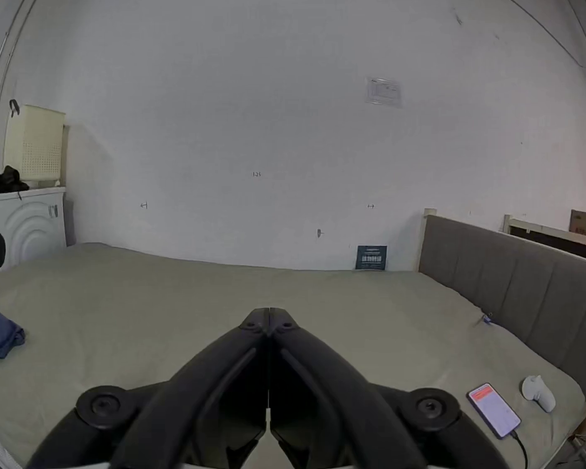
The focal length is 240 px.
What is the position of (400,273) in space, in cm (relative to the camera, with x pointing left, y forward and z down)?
(-57.1, 117.2, 21.5)

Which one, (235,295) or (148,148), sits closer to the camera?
(235,295)

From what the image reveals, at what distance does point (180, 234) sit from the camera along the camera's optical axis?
1.174m

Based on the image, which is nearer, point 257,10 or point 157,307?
point 157,307

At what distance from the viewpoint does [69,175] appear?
1.050 meters

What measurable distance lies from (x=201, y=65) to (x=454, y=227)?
1.507m

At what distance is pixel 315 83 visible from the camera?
1.054 meters

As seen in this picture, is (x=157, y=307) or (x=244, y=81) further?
(x=244, y=81)

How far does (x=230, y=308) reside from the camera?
0.744 metres

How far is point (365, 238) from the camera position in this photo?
4.058 feet

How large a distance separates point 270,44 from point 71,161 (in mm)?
1466

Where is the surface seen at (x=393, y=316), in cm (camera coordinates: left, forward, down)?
(-34.3, 74.0, 28.5)

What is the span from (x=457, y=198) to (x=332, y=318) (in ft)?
3.651

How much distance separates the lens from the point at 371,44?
1.009 m

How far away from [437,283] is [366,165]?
2.229 ft

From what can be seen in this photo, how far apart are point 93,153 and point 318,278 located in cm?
150.4

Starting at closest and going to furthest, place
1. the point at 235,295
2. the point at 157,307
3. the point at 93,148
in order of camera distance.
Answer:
the point at 157,307
the point at 235,295
the point at 93,148

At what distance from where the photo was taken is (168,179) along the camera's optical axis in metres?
1.112

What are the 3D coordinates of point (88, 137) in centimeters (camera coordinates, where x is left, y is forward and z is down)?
(128.2, 101.4, -57.7)

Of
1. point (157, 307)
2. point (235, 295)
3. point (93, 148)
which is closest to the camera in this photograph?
point (157, 307)

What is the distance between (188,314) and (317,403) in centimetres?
71.9

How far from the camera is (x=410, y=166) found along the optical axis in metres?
1.173

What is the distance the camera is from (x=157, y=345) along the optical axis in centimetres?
49.3
